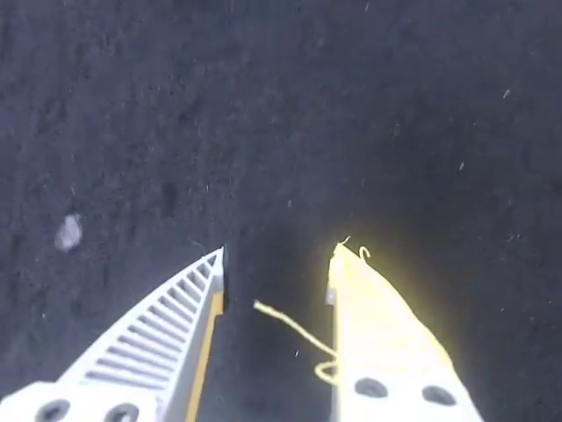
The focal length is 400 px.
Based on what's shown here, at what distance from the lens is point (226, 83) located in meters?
0.18

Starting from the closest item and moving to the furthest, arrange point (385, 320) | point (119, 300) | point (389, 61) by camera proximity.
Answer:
point (385, 320), point (119, 300), point (389, 61)

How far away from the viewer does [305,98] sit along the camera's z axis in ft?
0.59

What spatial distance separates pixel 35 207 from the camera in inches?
6.15

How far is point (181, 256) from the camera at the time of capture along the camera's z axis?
159 mm

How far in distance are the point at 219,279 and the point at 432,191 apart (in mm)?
109

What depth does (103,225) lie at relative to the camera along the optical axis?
0.517 ft

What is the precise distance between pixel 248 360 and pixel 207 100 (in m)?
0.11

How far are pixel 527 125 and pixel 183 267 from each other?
0.562ft

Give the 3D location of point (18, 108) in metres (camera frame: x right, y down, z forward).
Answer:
(-0.103, -0.039, 0.164)

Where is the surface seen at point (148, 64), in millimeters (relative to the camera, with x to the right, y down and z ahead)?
(-53, -61, 174)

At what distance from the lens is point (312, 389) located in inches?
6.08

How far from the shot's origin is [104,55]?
0.17m

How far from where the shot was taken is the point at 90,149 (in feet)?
0.54

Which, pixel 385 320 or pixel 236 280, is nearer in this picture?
pixel 385 320

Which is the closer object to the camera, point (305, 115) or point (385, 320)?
point (385, 320)

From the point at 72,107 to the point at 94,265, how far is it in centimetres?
6.6

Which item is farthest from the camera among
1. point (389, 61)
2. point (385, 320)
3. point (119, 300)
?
point (389, 61)

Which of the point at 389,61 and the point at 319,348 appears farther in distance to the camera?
the point at 389,61

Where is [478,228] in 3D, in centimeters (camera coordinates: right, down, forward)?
(9.1, 1.0, 17.6)

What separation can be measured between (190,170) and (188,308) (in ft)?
0.25

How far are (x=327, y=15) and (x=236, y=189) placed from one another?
3.79 inches

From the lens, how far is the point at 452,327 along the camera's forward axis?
0.543ft
